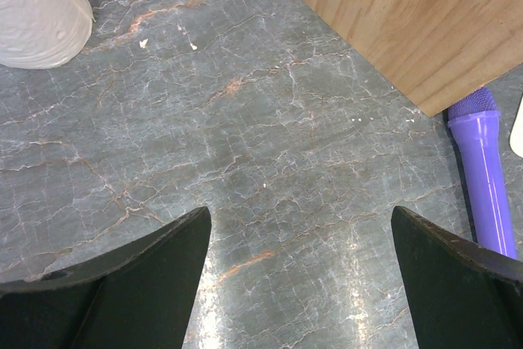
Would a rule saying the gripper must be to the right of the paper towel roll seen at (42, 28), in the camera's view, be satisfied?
Yes
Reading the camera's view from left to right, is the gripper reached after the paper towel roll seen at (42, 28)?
Yes
